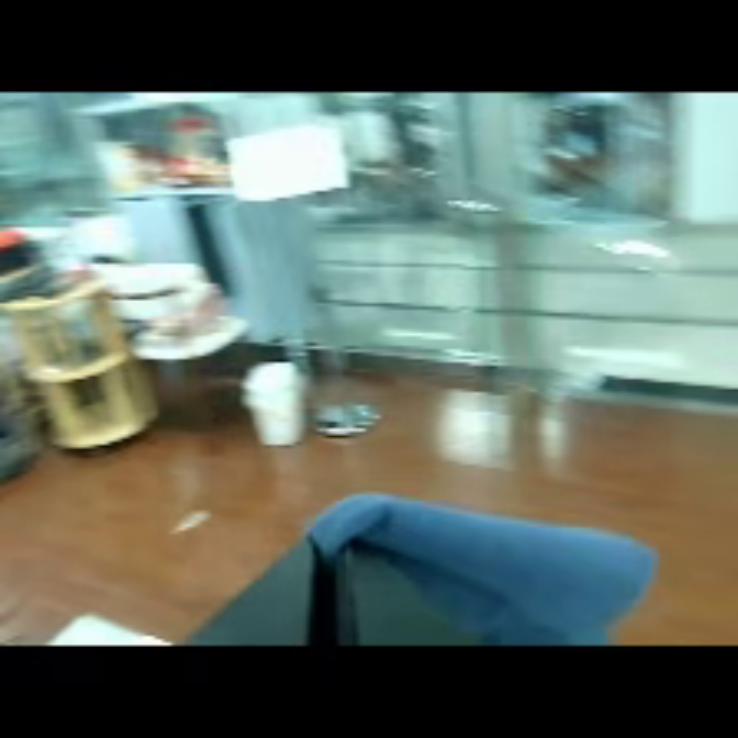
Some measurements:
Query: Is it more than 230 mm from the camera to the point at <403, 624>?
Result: No.
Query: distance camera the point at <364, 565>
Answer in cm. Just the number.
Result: 17.2
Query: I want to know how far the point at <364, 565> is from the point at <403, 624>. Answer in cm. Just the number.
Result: 3.5
